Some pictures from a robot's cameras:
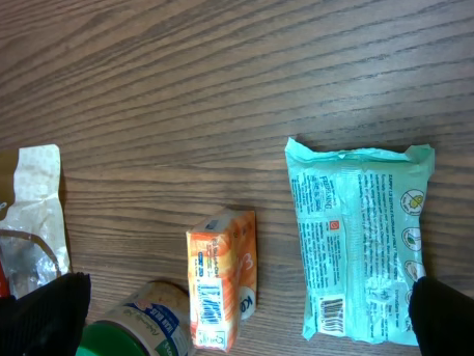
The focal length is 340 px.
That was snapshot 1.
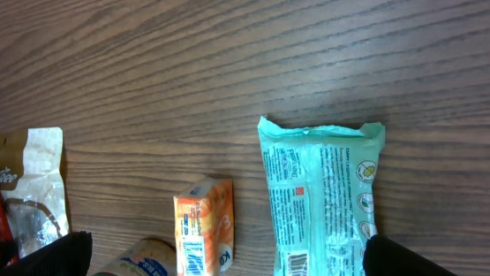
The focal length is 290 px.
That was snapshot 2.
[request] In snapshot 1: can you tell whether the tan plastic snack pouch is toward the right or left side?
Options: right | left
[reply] left
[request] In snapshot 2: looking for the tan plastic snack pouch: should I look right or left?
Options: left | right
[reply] left
